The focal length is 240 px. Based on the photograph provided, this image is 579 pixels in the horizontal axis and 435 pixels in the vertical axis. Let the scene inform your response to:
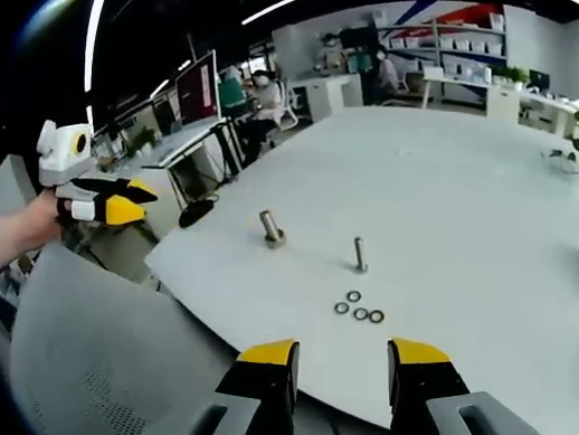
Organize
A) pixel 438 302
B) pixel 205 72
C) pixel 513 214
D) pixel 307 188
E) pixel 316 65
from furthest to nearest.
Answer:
pixel 316 65 > pixel 205 72 > pixel 307 188 > pixel 513 214 > pixel 438 302

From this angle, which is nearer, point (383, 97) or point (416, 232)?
point (416, 232)

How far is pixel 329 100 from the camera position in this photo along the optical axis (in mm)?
3095

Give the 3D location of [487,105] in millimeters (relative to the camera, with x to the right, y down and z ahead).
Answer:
(2070, -1331, 1700)

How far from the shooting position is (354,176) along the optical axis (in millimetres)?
526

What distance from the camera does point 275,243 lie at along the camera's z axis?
0.402m

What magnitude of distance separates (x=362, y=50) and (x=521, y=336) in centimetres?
433.6

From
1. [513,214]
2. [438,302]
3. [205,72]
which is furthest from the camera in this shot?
[205,72]

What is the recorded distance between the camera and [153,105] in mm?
4004

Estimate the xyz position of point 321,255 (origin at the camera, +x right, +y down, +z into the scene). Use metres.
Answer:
(0.049, 0.059, 0.360)

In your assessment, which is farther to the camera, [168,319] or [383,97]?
[383,97]

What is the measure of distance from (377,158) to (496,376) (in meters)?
0.551

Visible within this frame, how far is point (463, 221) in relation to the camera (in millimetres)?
316

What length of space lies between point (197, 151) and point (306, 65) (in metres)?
3.597

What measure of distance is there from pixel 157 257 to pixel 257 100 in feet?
8.969

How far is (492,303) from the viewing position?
0.641ft

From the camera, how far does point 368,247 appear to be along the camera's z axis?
34.2cm

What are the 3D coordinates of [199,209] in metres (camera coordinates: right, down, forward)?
(-0.241, -0.024, 0.600)

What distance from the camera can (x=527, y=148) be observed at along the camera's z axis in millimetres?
450

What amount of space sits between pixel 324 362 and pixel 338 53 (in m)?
4.994

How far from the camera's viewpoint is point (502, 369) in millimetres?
131

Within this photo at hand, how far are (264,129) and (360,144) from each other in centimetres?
225.1

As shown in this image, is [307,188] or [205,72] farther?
[205,72]
